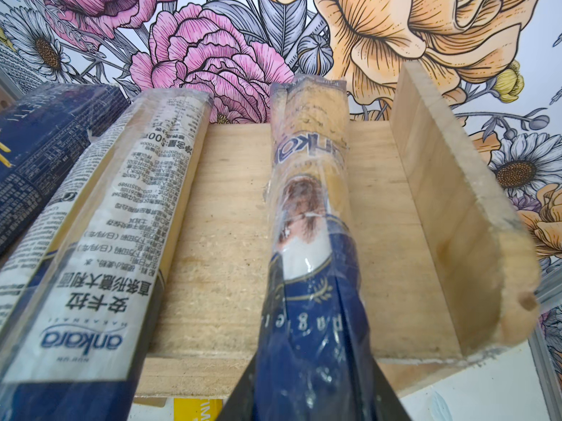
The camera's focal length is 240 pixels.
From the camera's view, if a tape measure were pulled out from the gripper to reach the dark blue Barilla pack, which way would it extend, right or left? Left.
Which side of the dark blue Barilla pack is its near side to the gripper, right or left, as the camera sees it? Right.
